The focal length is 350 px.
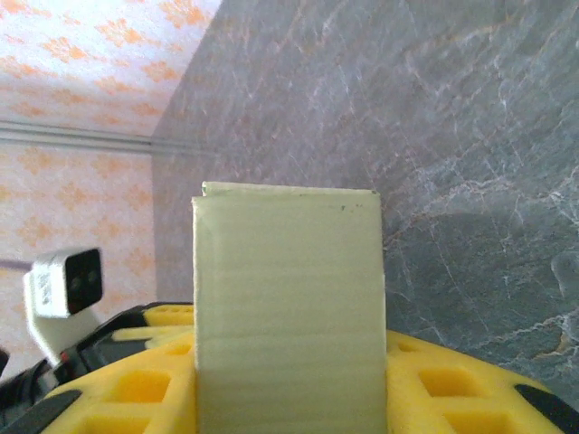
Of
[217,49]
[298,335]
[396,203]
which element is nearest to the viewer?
[298,335]

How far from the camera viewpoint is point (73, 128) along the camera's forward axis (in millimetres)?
716

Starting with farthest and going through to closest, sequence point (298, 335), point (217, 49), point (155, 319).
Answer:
point (217, 49) → point (155, 319) → point (298, 335)

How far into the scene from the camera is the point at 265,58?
1.038 feet

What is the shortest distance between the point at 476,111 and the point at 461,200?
1.51 inches

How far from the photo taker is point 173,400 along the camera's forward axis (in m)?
0.061

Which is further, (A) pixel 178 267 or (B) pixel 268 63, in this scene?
(A) pixel 178 267

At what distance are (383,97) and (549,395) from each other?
0.166m

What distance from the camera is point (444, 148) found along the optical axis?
0.163 m

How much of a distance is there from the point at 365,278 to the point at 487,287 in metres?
0.101

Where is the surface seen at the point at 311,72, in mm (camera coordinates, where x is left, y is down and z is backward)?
(-13, -102, -255)

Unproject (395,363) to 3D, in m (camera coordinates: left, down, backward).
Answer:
(-0.021, 0.031, -0.072)

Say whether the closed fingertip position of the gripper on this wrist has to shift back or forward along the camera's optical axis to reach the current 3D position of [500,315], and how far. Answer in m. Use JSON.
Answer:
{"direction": "forward", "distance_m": 0.048}

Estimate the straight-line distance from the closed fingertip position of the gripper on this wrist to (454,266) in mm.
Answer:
99

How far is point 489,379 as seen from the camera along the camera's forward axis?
0.214ft

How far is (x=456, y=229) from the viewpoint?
0.159 meters

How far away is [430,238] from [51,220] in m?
0.751

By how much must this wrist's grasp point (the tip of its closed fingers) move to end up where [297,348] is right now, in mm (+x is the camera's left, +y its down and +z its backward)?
(0, -8, 22)

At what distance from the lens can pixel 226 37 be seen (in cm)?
39.7

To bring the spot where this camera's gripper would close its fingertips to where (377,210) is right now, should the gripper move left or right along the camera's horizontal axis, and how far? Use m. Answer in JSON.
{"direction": "right", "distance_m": 0.017}

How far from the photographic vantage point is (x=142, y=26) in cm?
44.3

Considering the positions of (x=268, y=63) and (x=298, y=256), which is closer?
(x=298, y=256)

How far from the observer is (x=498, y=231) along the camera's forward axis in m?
0.143

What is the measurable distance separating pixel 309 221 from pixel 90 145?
0.803 meters

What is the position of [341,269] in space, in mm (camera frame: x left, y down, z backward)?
(-10, 11, -72)
